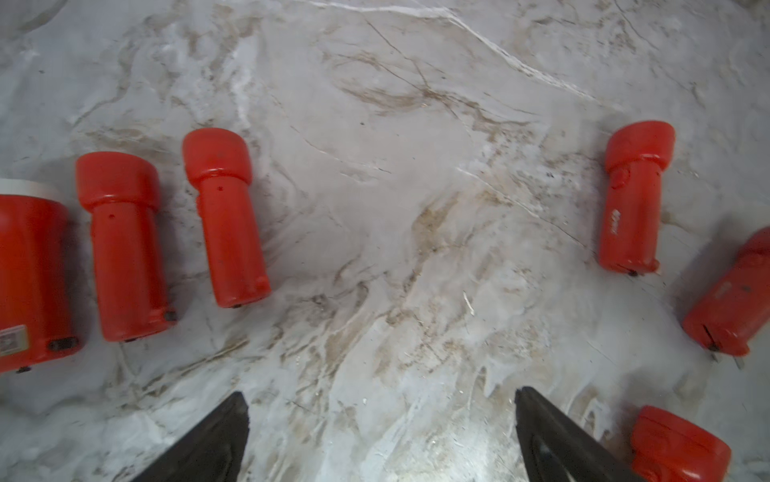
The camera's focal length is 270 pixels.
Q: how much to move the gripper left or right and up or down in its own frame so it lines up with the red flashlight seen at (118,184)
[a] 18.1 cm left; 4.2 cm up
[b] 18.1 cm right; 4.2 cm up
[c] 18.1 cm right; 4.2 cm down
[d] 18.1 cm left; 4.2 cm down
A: [a] 18.1 cm left; 4.2 cm up
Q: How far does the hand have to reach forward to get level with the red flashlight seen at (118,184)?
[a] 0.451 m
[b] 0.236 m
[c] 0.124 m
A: [c] 0.124 m
